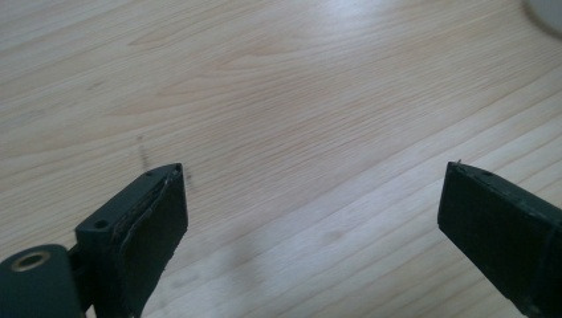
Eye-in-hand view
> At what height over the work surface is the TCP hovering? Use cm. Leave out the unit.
2.9
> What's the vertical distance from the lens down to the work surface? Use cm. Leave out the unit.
13.5
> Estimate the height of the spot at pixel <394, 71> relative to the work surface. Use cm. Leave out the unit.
0.0
